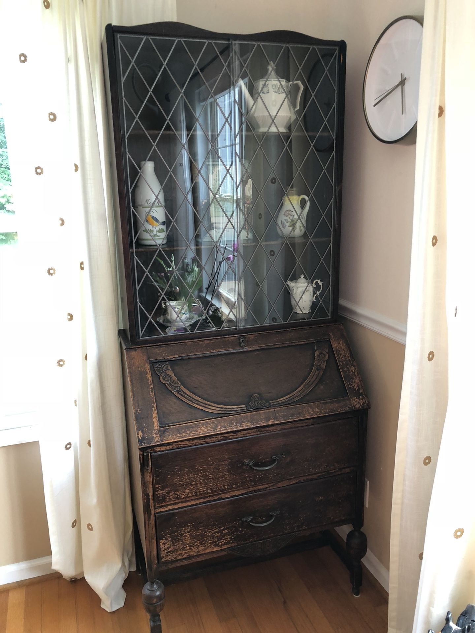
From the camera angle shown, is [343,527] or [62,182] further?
[343,527]

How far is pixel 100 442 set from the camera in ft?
5.67

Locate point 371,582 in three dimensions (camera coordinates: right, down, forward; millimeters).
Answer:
(486, 964, 1868)

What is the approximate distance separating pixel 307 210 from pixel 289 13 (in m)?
0.75

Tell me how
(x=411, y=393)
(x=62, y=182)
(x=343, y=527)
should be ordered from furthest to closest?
(x=343, y=527)
(x=62, y=182)
(x=411, y=393)

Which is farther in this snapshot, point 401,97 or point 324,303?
point 324,303

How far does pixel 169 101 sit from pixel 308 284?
2.39 ft

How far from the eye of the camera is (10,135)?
4.93 feet

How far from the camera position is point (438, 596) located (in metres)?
1.27

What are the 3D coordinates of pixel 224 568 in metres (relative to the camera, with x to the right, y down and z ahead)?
(-0.05, 0.91, 1.86)

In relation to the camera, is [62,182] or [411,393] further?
[62,182]

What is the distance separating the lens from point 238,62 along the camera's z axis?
1.53 metres

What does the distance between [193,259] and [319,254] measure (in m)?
0.44

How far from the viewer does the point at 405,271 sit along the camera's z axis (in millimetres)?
1575

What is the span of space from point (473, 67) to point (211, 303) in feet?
3.14

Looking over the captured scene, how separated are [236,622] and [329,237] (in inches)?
52.5

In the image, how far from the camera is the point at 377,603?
178cm

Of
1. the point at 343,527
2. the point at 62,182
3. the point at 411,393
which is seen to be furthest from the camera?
the point at 343,527

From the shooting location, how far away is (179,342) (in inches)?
63.9

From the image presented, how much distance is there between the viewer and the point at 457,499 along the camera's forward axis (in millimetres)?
1216

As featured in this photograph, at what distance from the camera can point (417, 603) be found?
1.30 meters

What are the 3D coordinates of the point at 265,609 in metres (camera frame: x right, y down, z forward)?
(0.10, 1.01, 1.78)

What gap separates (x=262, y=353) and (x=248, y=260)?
308 millimetres
